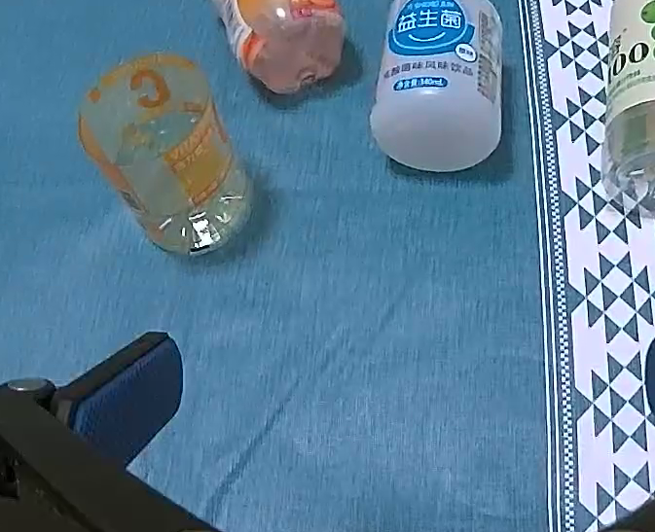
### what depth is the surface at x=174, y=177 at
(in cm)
29.8

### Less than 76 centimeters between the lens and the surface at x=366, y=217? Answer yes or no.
yes

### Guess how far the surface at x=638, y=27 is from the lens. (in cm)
30.8

